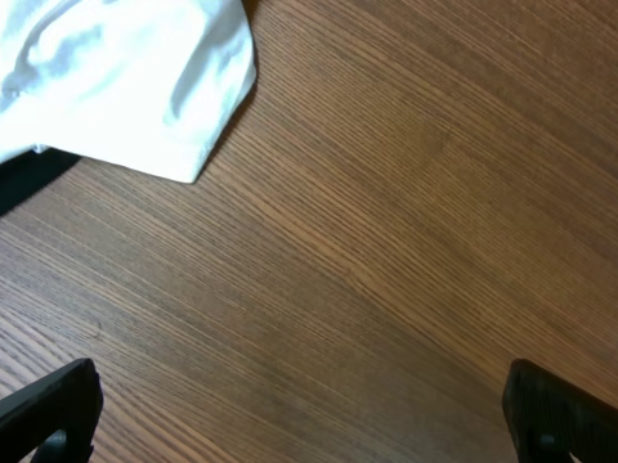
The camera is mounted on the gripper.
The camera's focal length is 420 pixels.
Operator: Measure the straight-line distance from point (66, 378) to point (26, 122). Measure in inches. Number only.
Robot: 6.5
Operator: Measure the straight-line distance from point (3, 407) to point (5, 214). Measure in inches. Number only.
Robot: 7.6
Operator: Measure the straight-line distance from point (178, 287) to point (37, 40). Measure in inches. Number only.
Robot: 5.2
